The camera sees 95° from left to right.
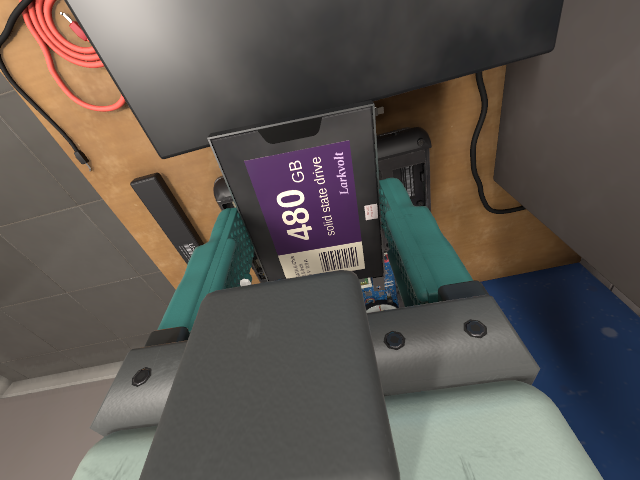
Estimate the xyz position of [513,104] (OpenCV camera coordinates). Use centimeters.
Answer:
(17.7, -12.4, 27.0)

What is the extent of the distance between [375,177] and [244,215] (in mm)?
68

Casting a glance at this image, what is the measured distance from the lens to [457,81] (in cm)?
27.6

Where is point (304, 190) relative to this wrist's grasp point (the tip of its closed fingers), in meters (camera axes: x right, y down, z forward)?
(-0.003, -0.011, -0.014)

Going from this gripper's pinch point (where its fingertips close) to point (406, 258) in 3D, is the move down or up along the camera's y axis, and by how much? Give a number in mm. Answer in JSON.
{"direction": "down", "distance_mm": 19}

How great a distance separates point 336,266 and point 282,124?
0.09 m

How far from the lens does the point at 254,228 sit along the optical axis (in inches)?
6.15

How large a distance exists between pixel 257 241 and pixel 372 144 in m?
0.08

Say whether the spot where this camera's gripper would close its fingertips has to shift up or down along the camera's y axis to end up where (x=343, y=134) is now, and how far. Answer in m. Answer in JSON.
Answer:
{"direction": "up", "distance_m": 0.033}

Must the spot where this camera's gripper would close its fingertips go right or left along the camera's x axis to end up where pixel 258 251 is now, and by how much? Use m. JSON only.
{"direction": "left", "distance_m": 0.030}

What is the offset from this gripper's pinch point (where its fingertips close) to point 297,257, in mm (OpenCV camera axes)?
(-9, 23, 12)

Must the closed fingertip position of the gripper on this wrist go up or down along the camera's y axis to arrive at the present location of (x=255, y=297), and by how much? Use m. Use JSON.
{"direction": "down", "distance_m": 0.023}

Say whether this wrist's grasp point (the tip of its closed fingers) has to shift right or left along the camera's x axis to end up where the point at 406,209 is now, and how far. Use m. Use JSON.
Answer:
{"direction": "right", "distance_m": 0.039}

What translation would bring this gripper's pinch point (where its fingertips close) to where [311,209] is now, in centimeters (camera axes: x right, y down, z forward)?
(0.0, -0.3, -0.7)

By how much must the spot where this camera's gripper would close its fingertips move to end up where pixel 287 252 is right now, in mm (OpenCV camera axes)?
(-14, 20, 9)

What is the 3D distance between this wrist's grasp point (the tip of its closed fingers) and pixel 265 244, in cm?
3.1

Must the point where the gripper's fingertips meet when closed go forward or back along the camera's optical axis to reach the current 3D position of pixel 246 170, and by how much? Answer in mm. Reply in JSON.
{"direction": "back", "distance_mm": 22}

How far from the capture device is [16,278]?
139.1cm

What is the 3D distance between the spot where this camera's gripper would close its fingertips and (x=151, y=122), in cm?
10.0

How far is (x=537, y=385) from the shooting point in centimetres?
32.0
